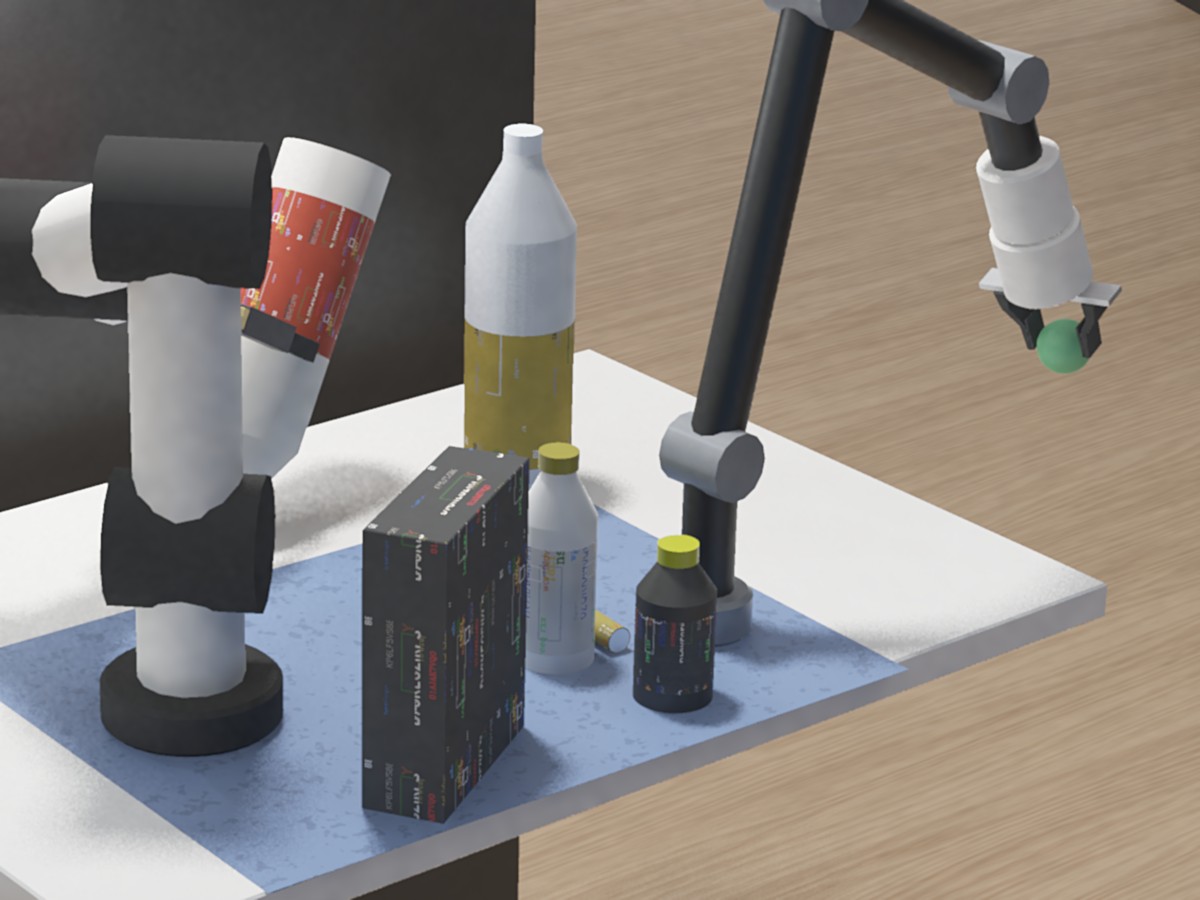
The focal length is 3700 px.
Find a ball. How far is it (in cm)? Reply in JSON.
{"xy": [1060, 347], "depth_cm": 299.7}
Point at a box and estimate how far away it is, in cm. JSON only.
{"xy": [444, 632], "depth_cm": 244.4}
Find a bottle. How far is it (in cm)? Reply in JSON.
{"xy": [304, 290], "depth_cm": 287.4}
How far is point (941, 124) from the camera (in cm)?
709.5
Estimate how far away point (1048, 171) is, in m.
2.894
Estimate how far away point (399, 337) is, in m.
3.311
